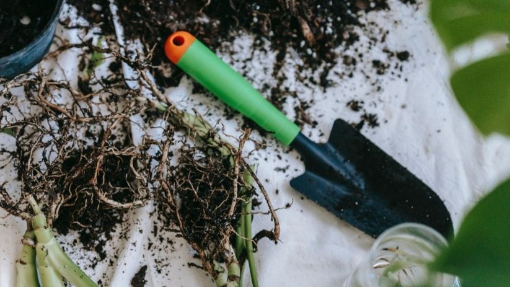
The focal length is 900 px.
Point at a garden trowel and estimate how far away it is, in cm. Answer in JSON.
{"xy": [326, 163], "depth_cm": 76.9}
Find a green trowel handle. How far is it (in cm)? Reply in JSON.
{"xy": [228, 85], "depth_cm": 74.6}
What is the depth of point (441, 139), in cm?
78.8
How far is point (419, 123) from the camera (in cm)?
79.1
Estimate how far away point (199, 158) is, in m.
0.755
